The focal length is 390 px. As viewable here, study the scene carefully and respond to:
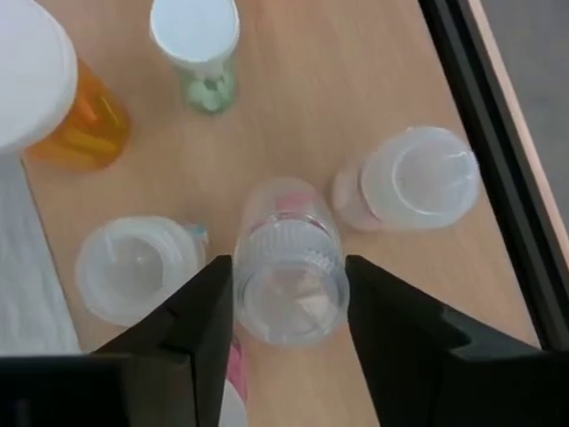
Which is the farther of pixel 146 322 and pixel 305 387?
pixel 305 387

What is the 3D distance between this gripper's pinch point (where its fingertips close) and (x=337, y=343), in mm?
78

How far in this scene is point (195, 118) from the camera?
169mm

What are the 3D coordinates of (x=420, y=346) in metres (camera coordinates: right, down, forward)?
(0.024, 0.024, 0.069)

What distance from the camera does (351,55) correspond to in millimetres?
178

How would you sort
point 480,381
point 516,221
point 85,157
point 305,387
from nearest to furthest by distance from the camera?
point 480,381 → point 85,157 → point 305,387 → point 516,221

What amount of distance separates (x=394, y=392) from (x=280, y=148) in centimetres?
11.7

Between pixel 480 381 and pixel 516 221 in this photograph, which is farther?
pixel 516 221

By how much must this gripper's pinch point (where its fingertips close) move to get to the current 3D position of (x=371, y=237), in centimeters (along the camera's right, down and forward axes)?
(3.5, -0.7, 6.8)

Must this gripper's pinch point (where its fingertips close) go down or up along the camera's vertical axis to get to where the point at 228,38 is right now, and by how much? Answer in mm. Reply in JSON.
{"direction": "up", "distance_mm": 70}

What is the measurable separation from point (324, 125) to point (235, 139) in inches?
1.60

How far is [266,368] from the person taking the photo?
0.17 meters

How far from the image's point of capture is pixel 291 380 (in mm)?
170

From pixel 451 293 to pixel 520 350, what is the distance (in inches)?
4.91

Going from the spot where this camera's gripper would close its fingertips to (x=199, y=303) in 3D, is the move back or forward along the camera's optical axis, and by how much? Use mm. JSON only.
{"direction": "back", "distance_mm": 35}

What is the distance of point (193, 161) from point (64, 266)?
0.237ft

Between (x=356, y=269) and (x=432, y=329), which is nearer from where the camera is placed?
(x=432, y=329)

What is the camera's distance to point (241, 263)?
10.6cm

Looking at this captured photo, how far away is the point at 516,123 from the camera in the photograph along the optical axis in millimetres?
214

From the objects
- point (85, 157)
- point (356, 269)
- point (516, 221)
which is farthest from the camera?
point (516, 221)

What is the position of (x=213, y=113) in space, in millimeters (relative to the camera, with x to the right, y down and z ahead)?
(-32, -45, 170)

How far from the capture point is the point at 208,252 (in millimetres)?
168

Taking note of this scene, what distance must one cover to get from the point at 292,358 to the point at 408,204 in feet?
0.31

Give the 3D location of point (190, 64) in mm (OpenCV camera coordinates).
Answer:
(-28, -44, 113)

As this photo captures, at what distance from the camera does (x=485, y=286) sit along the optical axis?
0.591 feet

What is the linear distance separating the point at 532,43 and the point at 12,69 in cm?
136.5

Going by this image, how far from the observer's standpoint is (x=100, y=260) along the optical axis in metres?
0.11
